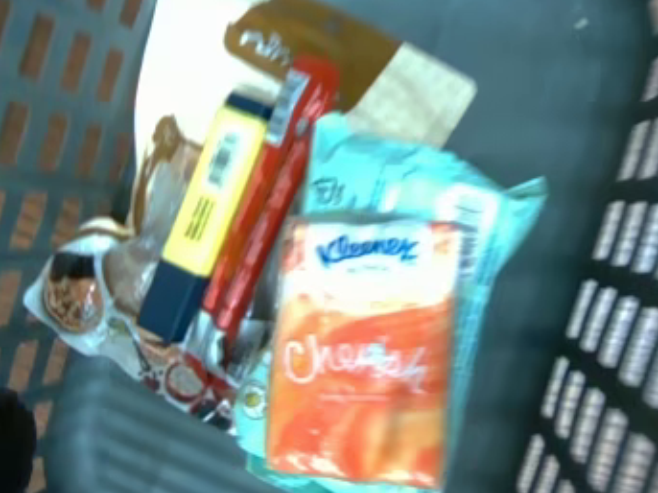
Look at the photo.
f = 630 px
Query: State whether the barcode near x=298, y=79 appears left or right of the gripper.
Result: I'm going with left.
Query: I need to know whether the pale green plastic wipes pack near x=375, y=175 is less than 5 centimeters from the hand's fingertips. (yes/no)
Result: no
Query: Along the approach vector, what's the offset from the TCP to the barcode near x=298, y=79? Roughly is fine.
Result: 20 centimeters.
